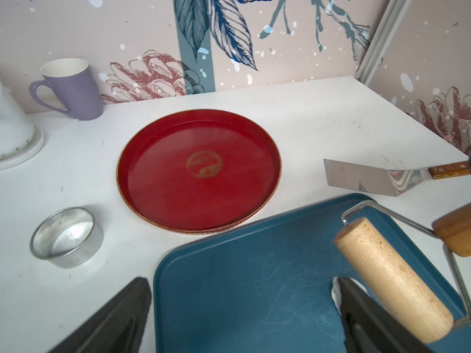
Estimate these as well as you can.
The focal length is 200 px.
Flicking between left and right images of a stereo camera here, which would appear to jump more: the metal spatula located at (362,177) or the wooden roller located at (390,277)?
The wooden roller.
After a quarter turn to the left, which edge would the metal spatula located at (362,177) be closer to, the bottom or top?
Top.
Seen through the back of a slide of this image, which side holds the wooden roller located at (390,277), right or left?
Left.
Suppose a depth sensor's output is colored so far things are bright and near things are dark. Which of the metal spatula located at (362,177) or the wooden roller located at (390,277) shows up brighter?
The metal spatula.
